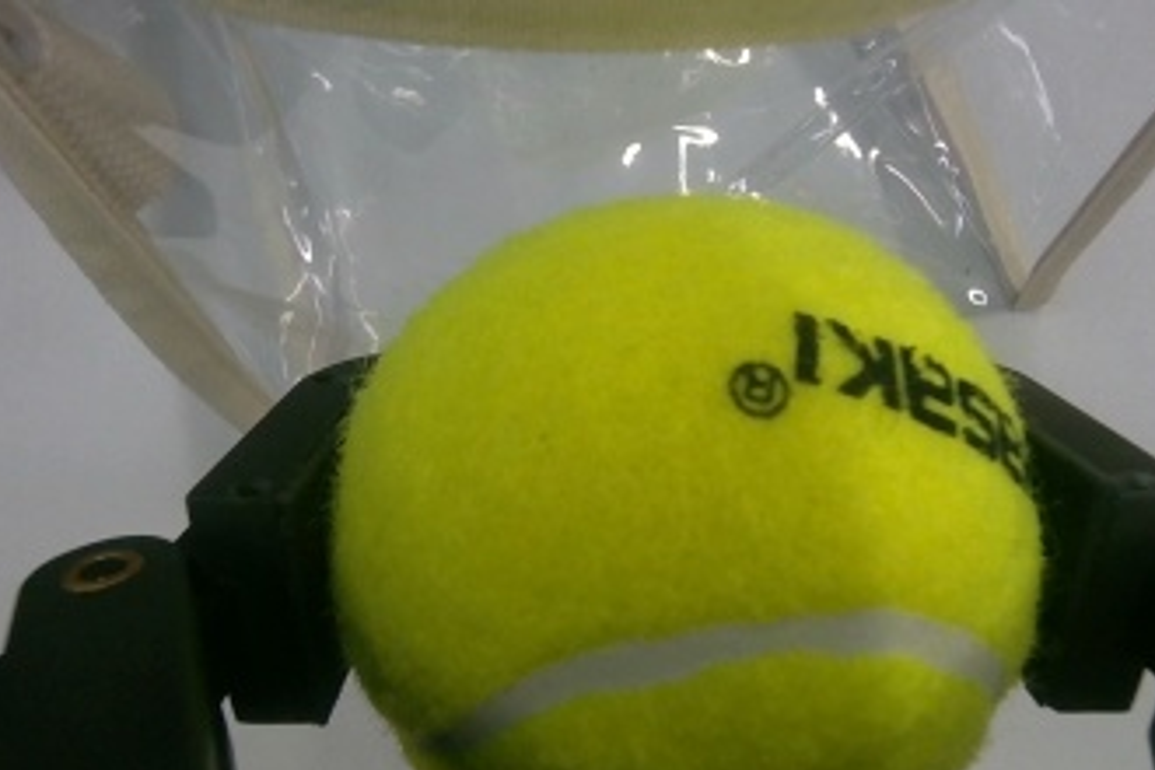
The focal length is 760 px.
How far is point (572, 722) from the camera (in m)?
0.058
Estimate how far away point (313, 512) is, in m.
0.075
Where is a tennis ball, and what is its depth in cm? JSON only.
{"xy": [687, 533], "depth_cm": 5.7}
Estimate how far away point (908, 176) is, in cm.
27.1
